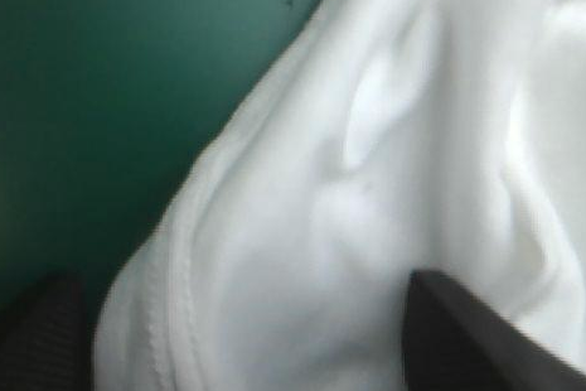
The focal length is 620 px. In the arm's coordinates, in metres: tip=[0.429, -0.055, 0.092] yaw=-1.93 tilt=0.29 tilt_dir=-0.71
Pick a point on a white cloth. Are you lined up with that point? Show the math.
White cloth: pixel (451, 121)
Going straight down, the gripper lands at: (251, 314)
Gap right in the image: about 0.041 m
Gap up in the image: about 0.035 m
Image right, in the arm's axes = (cos(yaw), sin(yaw)) = (cos(-1.93), sin(-1.93)) = (-0.352, -0.936)
Image up, in the arm's axes = (-sin(yaw), cos(yaw)) = (0.936, -0.352)
Move = gap right * image right + gap up * image up = 0.041 * (-0.352, -0.936) + 0.035 * (0.936, -0.352) = (0.018, -0.051) m
Target = tip + move = (0.429, -0.055) + (0.018, -0.051) = (0.447, -0.106) m
Length of the move = sqrt(0.018^2 + (-0.051)^2) = 0.054 m
Lined up (within 0.02 m)? 0.054 >= 0.02, so no
